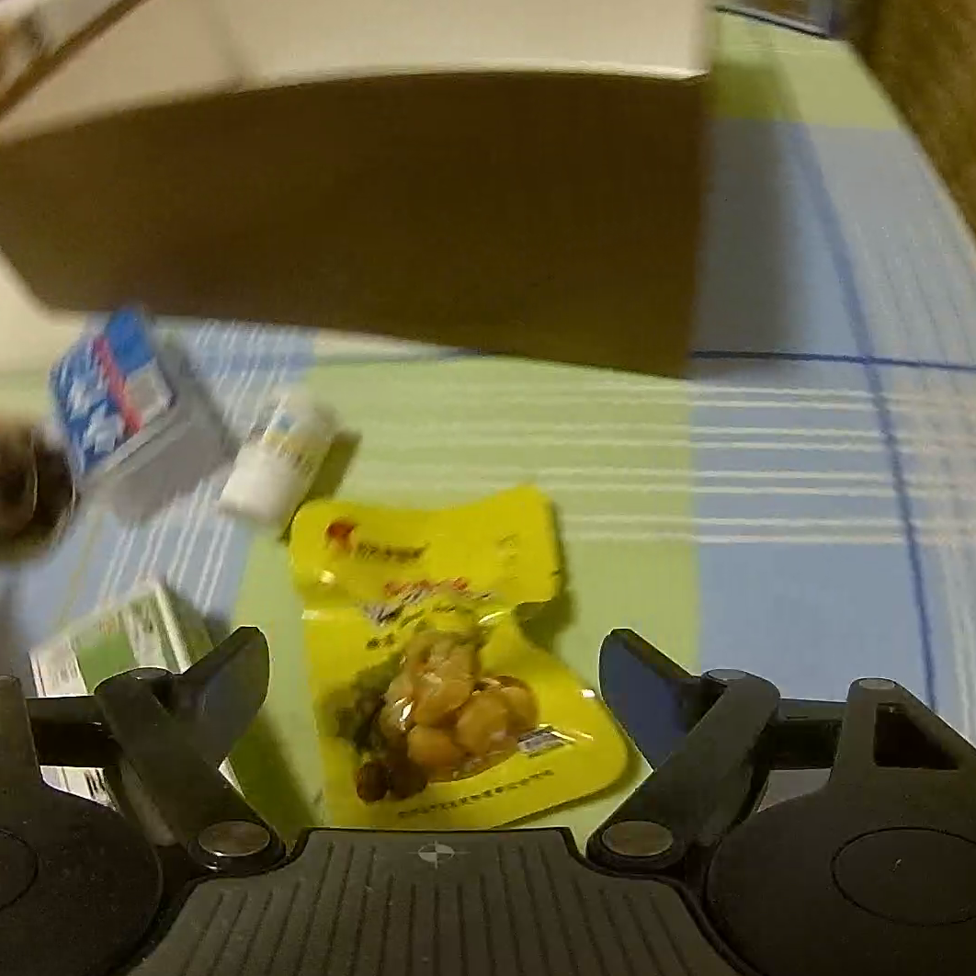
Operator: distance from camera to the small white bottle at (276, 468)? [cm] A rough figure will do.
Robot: 22 centimetres
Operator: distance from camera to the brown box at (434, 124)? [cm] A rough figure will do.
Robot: 17 centimetres
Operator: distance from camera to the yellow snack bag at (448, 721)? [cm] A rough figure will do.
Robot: 17 centimetres
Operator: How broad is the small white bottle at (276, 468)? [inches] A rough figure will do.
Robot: 1 inch
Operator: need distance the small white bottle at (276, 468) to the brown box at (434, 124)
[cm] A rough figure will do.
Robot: 12 centimetres
